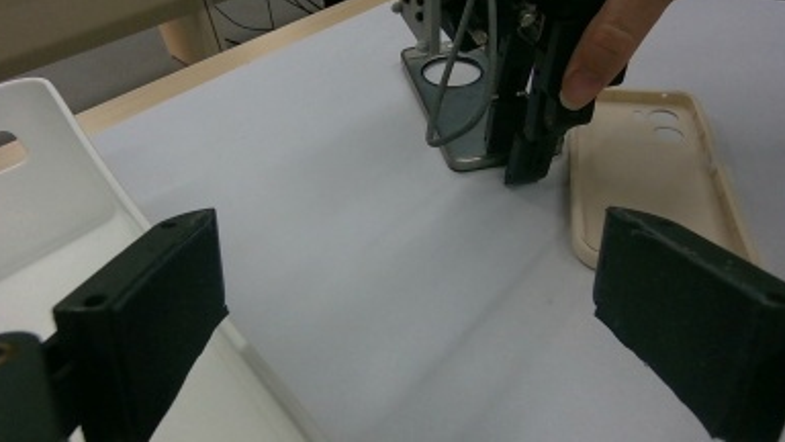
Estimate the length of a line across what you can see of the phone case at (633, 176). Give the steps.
Physical span: about 9.0 cm
Edge pixels: (568, 178), (722, 175)
Span in pixels = sqrt((722 - 568)^2 + (178 - 175)^2) = 154 px
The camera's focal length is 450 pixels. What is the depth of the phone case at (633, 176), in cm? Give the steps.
Distance = focal length * physical span / span in pixels = 450 * 9.0 / 154 = 26.3 cm
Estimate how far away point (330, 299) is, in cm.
22.9
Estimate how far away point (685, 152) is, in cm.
28.8
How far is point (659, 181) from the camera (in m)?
0.27
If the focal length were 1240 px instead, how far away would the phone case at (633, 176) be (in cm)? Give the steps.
Distance = focal length * physical span / span in pixels = 1240 * 9.0 / 154 = 72.5 cm
